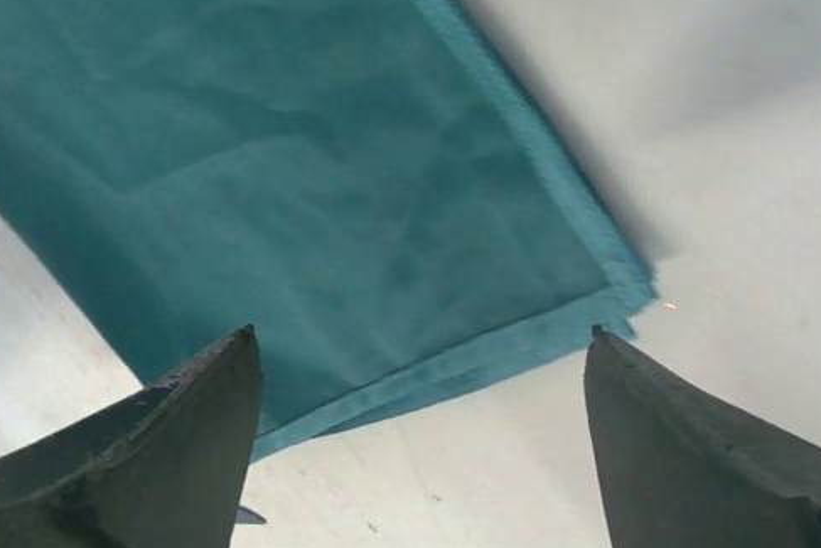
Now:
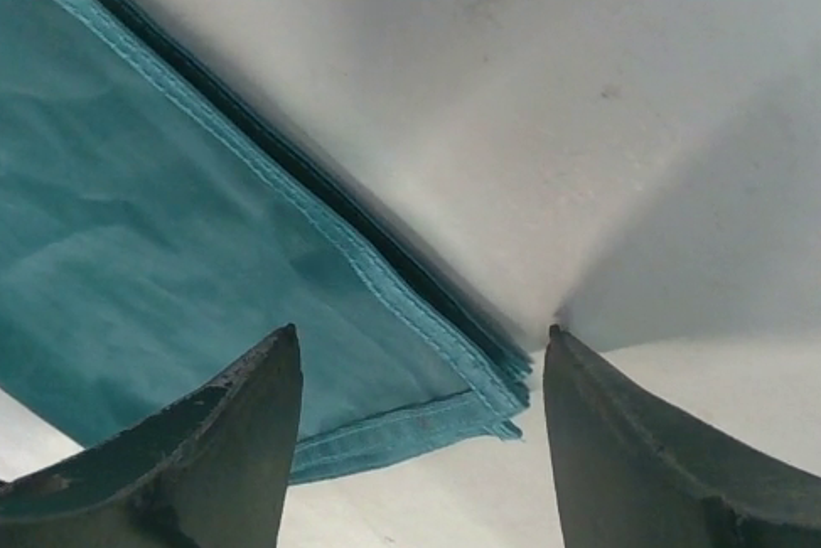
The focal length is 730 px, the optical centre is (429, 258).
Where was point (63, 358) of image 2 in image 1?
[156, 285]
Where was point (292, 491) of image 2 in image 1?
[348, 442]
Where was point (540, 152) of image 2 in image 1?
[724, 59]
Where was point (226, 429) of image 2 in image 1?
on the gripper
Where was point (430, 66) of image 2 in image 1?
out of view
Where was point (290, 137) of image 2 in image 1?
[503, 44]
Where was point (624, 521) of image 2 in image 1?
on the gripper
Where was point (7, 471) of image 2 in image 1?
[0, 446]
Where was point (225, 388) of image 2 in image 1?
on the gripper
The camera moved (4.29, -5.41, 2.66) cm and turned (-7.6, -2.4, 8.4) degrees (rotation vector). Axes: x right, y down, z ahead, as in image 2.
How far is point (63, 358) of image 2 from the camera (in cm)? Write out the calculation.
Same point in image 1: (156, 285)
Lens distortion: small
Corrected for the turn = (156, 285) rotated by (7.6, 2.4, -8.4) degrees = (190, 226)
Disparity in y = 226 - 358 = -132 px
Pixels from centre = 226 - 258 = -32 px
Depth = (focal length · move down - pixels from centre · move ahead) / disparity = (730 · (-5.41) - (-32) · 2.66) / (-132) = (-3949.3 - (-85.12)) / (-132) = -3864.18 / (-132) = 29.3 cm
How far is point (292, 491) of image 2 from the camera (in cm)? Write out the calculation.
Same point in image 1: (348, 442)
Lens distortion: small
Corrected for the turn = (348, 442) rotated by (7.6, 2.4, -8.4) degrees = (400, 349)
Disparity in y = 349 - 491 = -142 px
Pixels from centre = 349 - 258 = 91 px
Depth = (focal length · move down - pixels from centre · move ahead) / disparity = (730 · (-5.41) - 91 · 2.66) / (-142) = (-3949.3 - 242.06) / (-142) = -4191.36 / (-142) = 29.5 cm
